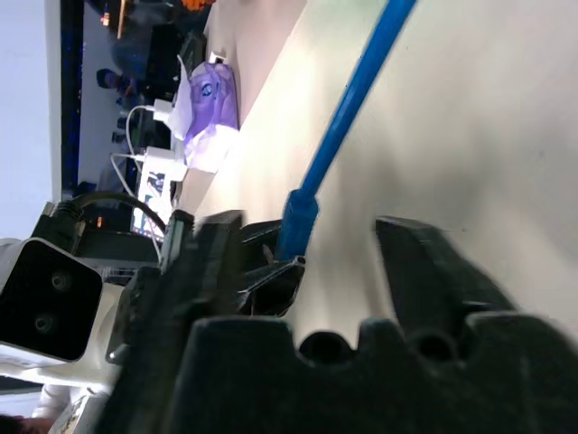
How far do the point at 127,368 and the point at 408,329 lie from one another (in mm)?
59

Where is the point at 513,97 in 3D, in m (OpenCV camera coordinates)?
(0.083, -0.044, 0.129)

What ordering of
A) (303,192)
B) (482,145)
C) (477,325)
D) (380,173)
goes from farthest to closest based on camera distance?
(380,173), (482,145), (303,192), (477,325)

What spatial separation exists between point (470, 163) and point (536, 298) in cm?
5.6

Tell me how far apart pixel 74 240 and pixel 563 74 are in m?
0.235

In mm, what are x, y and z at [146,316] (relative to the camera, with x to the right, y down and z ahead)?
(-29, 21, 73)

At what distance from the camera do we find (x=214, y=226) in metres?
0.102

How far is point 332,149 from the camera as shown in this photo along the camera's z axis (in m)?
0.094

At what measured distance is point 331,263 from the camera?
0.713 feet

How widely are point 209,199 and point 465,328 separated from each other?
490mm

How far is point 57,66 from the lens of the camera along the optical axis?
0.870 meters

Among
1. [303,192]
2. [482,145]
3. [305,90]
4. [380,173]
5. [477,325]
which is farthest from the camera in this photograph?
[305,90]

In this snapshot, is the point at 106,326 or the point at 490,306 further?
the point at 106,326

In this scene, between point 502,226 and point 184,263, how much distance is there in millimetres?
112

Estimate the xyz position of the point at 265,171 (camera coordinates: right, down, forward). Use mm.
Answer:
(-18, -42, 332)

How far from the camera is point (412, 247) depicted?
0.092 metres

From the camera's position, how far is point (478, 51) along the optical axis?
0.470 ft

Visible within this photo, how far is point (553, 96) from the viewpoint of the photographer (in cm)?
11.7

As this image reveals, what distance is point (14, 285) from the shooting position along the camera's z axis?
0.138 m

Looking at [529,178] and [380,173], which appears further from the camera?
[380,173]

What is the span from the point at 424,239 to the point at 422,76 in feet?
0.371

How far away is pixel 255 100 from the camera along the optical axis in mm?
388

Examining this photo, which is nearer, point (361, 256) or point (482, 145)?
point (482, 145)
